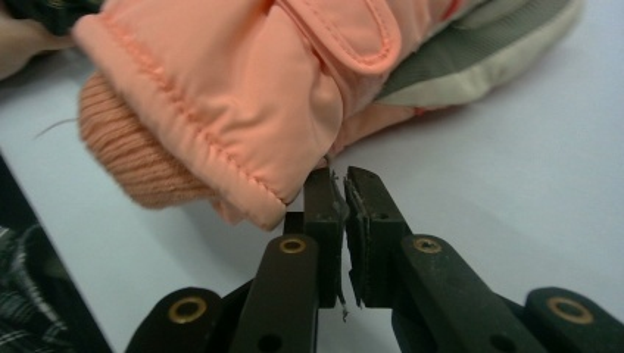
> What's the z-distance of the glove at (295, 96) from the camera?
85 mm
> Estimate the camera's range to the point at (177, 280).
158 mm
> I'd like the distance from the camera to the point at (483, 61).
156 mm
